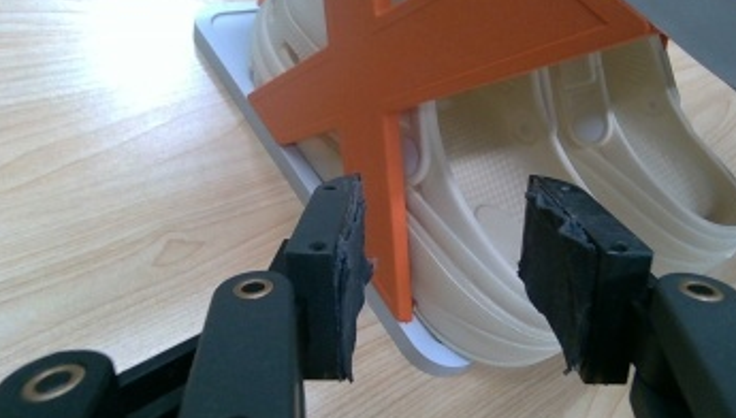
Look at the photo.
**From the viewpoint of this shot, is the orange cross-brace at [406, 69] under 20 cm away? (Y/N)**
Y

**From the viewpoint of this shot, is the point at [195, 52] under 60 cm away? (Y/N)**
Y

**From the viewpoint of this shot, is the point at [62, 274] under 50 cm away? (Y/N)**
Y

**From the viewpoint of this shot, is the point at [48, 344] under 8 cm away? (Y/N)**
N

